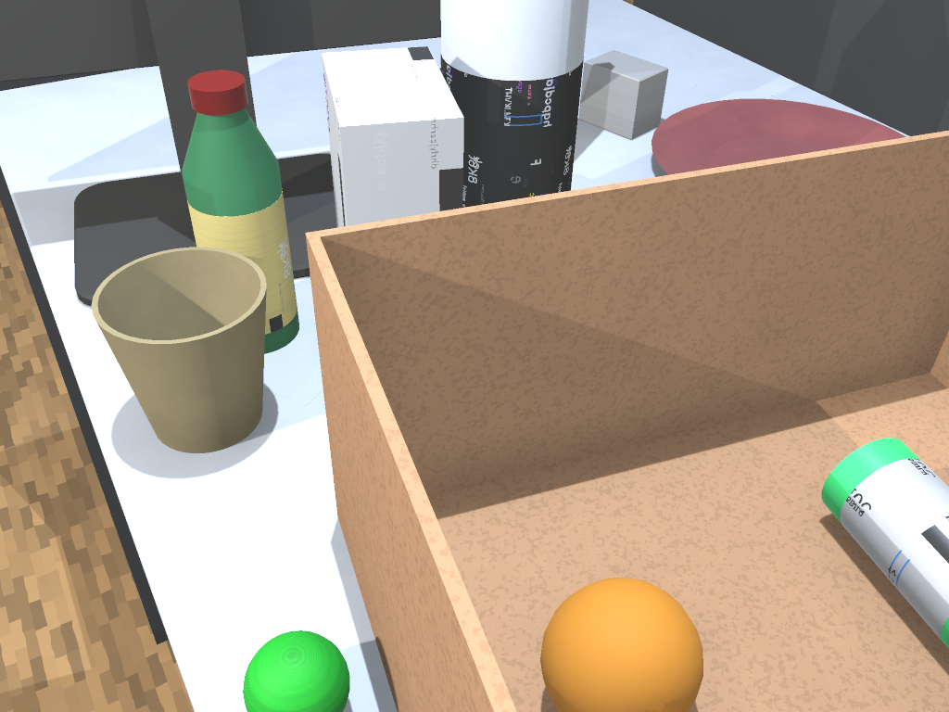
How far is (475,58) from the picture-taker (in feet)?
1.704

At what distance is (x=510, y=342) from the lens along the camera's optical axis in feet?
1.392

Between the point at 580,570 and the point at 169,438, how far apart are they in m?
0.234

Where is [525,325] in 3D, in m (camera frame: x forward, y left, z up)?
(0.421, -0.024, 0.014)

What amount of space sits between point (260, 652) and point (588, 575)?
0.526ft

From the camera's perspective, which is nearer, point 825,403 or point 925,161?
point 925,161

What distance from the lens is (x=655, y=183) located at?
1.299 ft

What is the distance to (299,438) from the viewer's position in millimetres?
509

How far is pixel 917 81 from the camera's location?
35.17 inches

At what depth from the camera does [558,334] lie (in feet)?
1.416

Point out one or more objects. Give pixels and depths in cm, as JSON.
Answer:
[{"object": "bottle", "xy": [239, 194], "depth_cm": 49.6}, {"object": "cup", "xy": [197, 372], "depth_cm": 45.1}]

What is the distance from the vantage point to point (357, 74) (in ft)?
1.561

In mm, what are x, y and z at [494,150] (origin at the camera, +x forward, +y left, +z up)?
(550, -12, 126)

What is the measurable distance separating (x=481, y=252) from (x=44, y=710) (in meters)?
1.291

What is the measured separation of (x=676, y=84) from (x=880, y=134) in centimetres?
21.2

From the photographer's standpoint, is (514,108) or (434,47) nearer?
(514,108)

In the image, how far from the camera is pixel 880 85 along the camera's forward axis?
93.1cm

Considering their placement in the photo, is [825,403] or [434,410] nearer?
[434,410]
